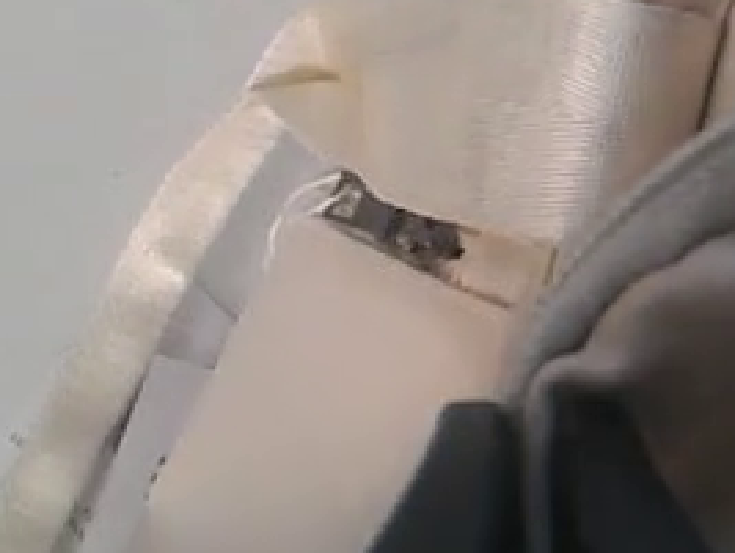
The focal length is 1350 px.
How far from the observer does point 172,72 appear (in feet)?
1.235

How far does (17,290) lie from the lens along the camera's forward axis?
0.368m

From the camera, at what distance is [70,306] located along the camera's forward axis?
1.187 ft

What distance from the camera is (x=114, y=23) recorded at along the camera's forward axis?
38.5cm

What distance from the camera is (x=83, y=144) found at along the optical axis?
1.234ft

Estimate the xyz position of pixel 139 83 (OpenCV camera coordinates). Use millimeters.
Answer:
(-62, -53, 378)

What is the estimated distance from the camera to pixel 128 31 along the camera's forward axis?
0.384m

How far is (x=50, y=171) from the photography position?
1.234 ft

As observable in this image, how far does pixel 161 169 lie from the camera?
14.46 inches

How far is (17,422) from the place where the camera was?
0.356 m
